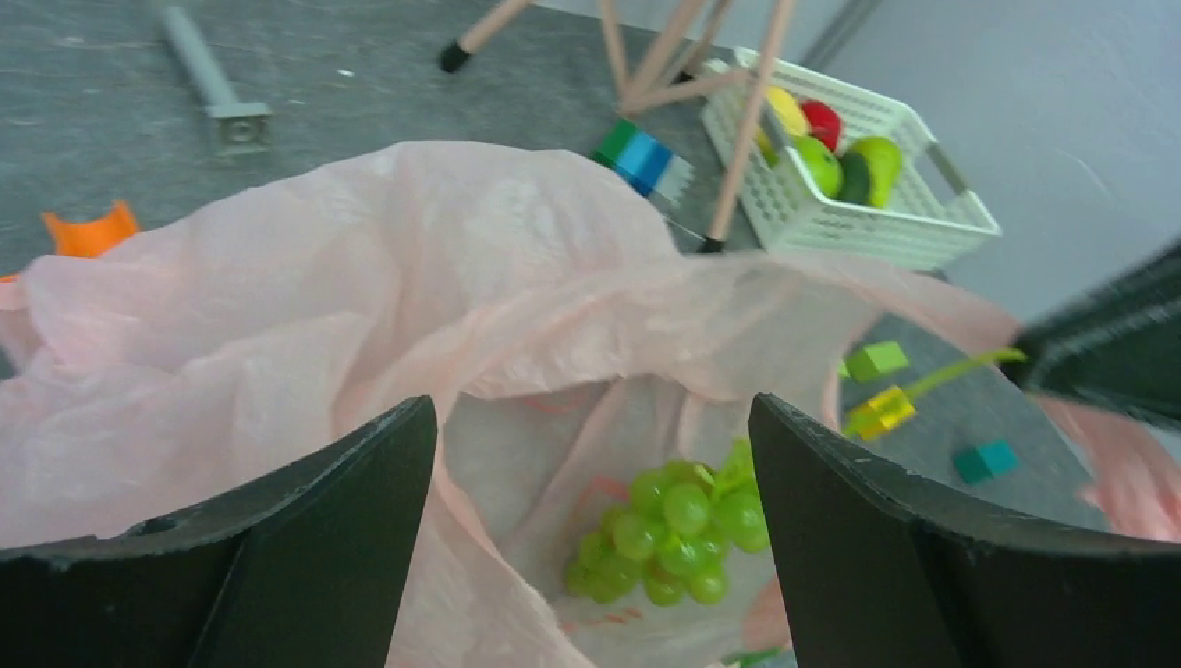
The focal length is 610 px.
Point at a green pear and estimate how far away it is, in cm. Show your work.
Pixel: (883, 156)
Edge pixels: (867, 137), (890, 192)
Size in the image = sqrt((890 - 867)^2 + (192 - 137)^2) = 60 px
Actual size: about 6.6 cm
Distance = focal length * actual size / size in the image = 610 * 6.6 / 60 = 67.1 cm
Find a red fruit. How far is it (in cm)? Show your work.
Pixel: (822, 117)
Edge pixels: (803, 103), (839, 139)
Size in the image = sqrt((839 - 803)^2 + (139 - 103)^2) = 51 px
Actual size: about 5.5 cm
Distance = focal length * actual size / size in the image = 610 * 5.5 / 51 = 65.8 cm
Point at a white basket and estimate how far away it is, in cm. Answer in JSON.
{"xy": [921, 233], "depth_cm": 59.4}
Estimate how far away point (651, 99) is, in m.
0.51
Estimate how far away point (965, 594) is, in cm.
6.3
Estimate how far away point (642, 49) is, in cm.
68.2
